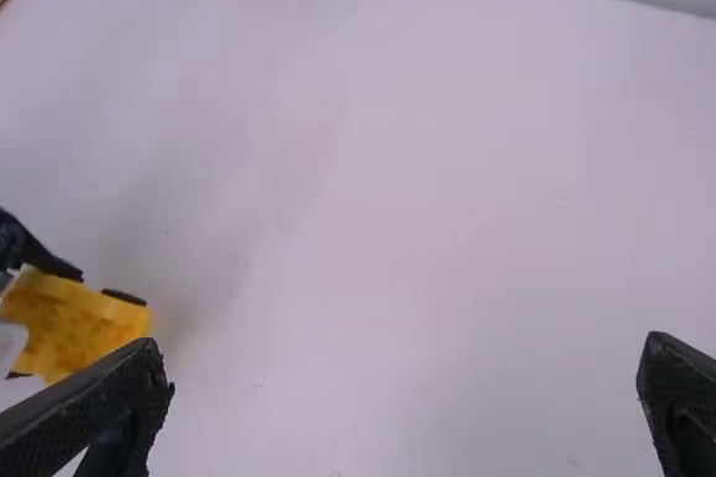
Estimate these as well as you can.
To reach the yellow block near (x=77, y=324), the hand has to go left.
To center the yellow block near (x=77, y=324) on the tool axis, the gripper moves 19 centimetres left and 13 centimetres down.
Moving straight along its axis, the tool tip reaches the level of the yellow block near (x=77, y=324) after 15 centimetres.
